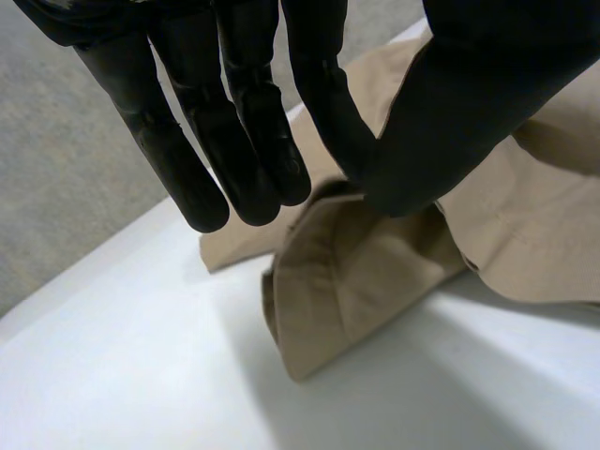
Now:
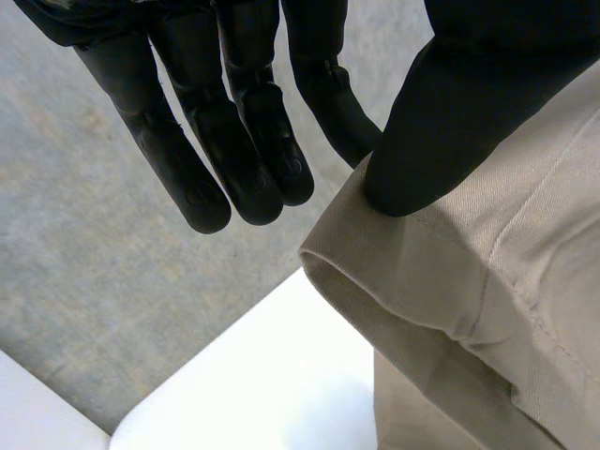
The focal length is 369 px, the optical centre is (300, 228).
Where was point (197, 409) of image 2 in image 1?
[74, 292]
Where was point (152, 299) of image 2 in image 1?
[36, 182]
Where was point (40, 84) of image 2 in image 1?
out of view
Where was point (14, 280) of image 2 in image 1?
out of view
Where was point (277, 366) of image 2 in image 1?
[159, 244]
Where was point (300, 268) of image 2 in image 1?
hidden
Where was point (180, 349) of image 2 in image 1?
[74, 242]
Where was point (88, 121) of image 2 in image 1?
out of view
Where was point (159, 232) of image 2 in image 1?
[41, 103]
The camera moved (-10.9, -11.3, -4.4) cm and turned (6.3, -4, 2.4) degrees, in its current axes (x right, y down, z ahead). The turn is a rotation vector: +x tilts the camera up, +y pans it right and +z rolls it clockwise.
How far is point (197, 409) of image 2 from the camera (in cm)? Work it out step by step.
Same point in image 1: (74, 292)
Lens distortion: small
Corrected for the turn = (74, 292) rotated by (-6.3, 4, -2.4) degrees = (106, 340)
Shift in x = 106 - 197 = -91 px
Pixels from centre = 106 - 300 = -194 px
Depth = (focal length * move right - pixels from centre * move ahead) / shift = (369 * (-10.9) - (-194) * (-4.4)) / (-91) = (-4022.1 - 853.6) / (-91) = -4875.7 / (-91) = 53.6 cm
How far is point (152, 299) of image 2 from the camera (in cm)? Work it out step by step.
Same point in image 1: (36, 182)
Lens distortion: small
Corrected for the turn = (36, 182) rotated by (-6.3, 4, -2.4) degrees = (74, 234)
Shift in x = 74 - 152 = -78 px
Pixels from centre = 74 - 300 = -226 px
Depth = (focal length * move right - pixels from centre * move ahead) / shift = (369 * (-10.9) - (-226) * (-4.4)) / (-78) = (-4022.1 - 994.4) / (-78) = -5016.5 / (-78) = 64.3 cm
